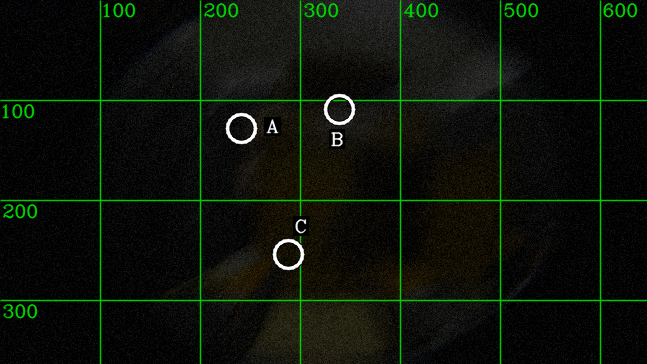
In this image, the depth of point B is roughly 47.2 centimetres.
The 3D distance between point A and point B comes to 82.4 centimetres.
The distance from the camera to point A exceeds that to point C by 52.7 centimetres.
